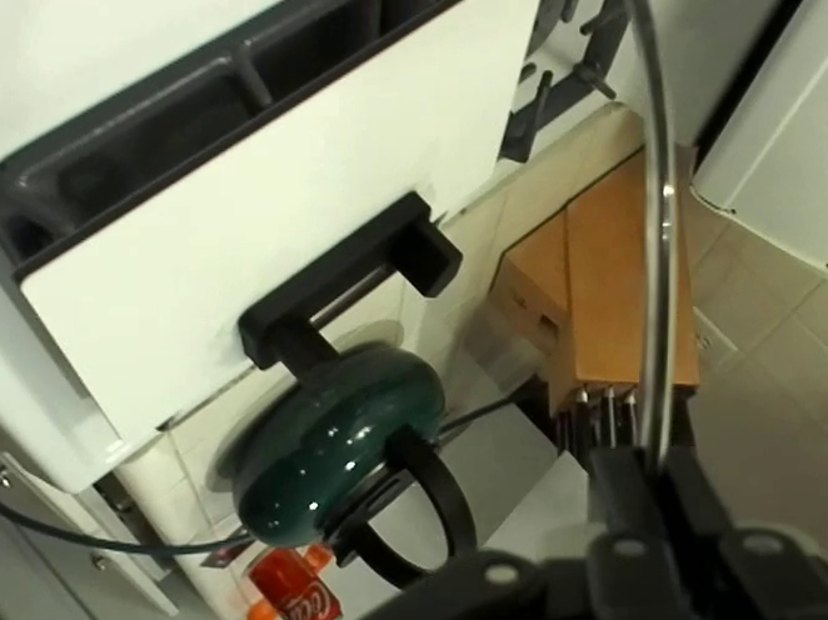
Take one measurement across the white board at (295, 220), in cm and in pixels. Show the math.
Real size ≈ 30.1 cm
Opposite edges: (72, 366), (516, 77)
Apparent size = √((516 - 72)² + (366 - 77)²) = 530 px
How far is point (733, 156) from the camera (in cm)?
73.6
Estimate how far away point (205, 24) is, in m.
0.382
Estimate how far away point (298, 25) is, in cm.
41.1
